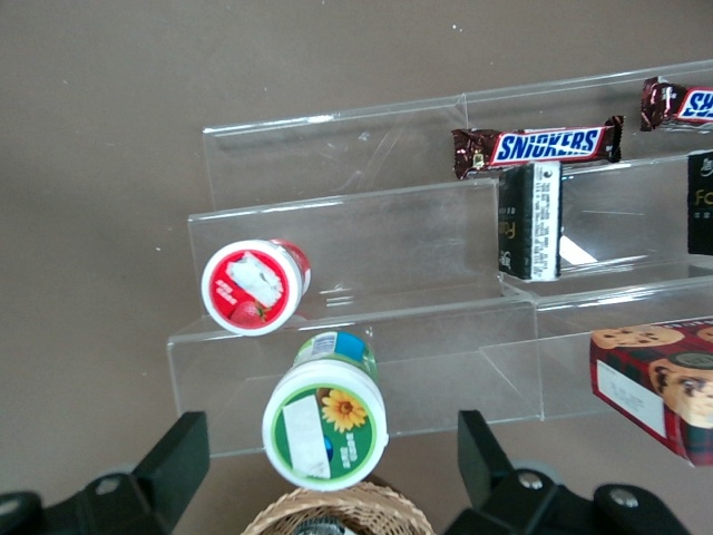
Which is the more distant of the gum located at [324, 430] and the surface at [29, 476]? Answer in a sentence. I think the surface at [29, 476].
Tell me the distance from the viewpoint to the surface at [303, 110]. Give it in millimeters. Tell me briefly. Roughly 399 millimeters from the viewpoint.
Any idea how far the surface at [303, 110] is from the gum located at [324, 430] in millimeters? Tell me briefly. Looks like 307 millimeters.
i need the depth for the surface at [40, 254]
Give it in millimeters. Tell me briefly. About 410 millimeters from the camera.
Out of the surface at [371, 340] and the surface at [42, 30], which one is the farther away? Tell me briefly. The surface at [42, 30], by depth.
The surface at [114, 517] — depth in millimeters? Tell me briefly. Approximately 86 millimeters.
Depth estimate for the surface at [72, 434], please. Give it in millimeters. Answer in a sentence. The surface at [72, 434] sits about 425 millimeters away.
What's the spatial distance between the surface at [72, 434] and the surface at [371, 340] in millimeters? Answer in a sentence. I'd say 352 millimeters.
